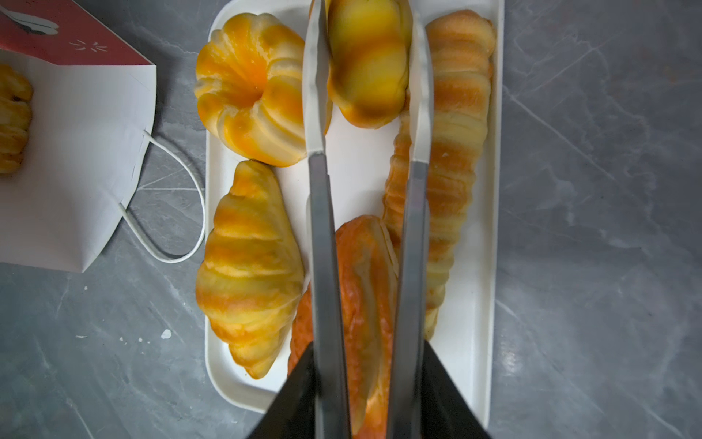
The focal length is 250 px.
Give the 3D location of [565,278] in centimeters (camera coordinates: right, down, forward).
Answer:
(12.3, 3.9, 15.4)

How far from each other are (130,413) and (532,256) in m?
0.397

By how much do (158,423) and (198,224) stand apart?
19.1cm

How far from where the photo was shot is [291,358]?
0.144 meters

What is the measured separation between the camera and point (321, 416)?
6.9cm

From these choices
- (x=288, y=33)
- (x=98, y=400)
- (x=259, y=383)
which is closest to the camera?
(x=288, y=33)

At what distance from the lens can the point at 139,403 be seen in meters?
0.249

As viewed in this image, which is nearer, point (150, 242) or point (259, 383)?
point (259, 383)

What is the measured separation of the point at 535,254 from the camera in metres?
0.157

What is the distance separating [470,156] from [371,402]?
0.429 feet

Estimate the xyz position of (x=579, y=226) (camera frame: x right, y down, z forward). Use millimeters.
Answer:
(130, 9, 151)

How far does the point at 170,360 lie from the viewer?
9.36 inches

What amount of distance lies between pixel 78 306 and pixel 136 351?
3.63 inches

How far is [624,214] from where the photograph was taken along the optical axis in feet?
0.477

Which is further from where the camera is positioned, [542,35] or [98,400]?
[98,400]

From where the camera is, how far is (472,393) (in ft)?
0.545

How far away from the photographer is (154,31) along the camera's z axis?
0.770 feet

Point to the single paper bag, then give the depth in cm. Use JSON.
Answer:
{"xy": [76, 171], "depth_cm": 26.5}
